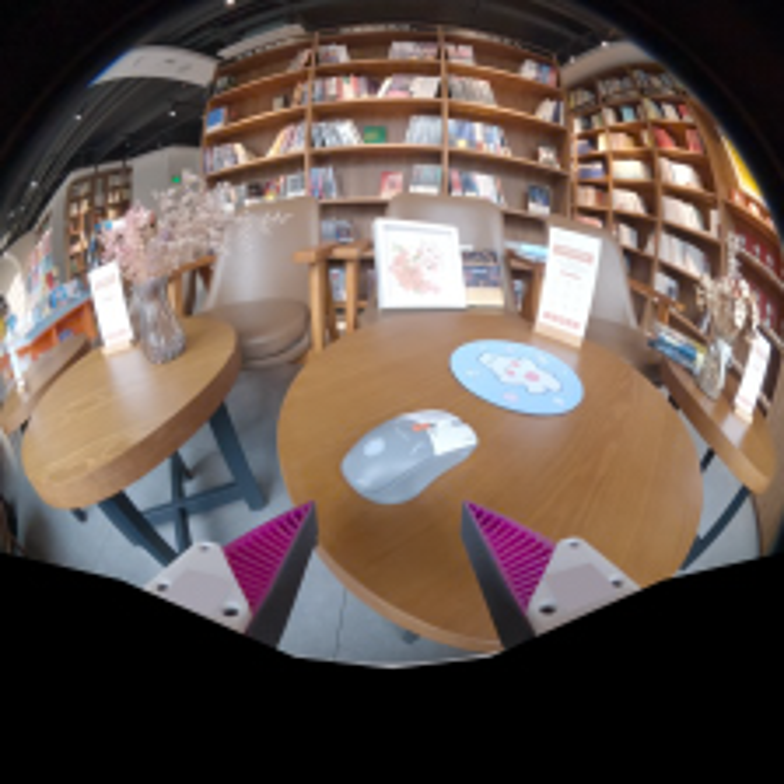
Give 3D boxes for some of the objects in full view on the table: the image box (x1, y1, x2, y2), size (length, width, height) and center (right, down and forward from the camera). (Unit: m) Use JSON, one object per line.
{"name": "gray computer mouse", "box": [340, 410, 476, 504], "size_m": [0.117, 0.056, 0.036], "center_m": [0.018, 0.053, 0.261]}

